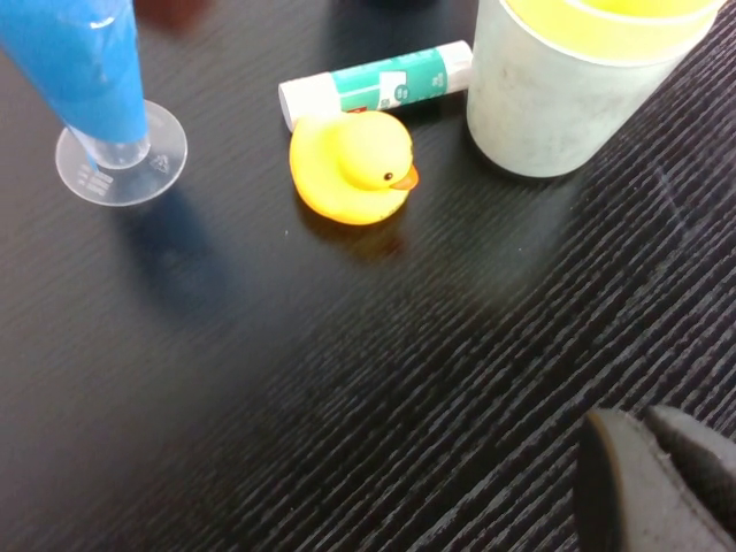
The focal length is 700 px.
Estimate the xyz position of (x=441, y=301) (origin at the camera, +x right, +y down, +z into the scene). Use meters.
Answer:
(0.027, 0.007, 0.270)

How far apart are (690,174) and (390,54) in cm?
14.3

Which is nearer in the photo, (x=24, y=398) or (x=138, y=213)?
(x=24, y=398)

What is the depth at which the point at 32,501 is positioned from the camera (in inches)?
8.94

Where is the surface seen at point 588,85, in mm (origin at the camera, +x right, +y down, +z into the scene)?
(70, -64, 229)

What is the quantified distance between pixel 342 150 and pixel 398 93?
0.174 feet

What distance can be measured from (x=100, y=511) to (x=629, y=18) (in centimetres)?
22.1

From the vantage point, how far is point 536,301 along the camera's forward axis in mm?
273

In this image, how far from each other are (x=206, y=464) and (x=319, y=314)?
0.218ft

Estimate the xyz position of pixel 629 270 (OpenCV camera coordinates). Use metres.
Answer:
(0.104, -0.005, 0.282)

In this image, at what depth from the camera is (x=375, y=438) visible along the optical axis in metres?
0.244

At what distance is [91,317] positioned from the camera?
256mm

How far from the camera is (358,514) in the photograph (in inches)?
9.17

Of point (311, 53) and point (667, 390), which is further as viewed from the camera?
point (311, 53)

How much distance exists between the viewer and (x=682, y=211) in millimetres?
297

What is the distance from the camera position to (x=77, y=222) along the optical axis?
0.895 ft

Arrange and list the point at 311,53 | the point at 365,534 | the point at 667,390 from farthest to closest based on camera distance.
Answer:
1. the point at 311,53
2. the point at 667,390
3. the point at 365,534

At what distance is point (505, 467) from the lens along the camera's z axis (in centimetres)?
24.3

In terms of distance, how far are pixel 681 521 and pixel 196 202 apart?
9.20 inches

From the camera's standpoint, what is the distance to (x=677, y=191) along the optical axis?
302mm

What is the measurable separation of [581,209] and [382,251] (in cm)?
8.7

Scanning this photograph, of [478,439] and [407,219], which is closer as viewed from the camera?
[478,439]

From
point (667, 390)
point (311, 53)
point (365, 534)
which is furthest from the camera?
point (311, 53)
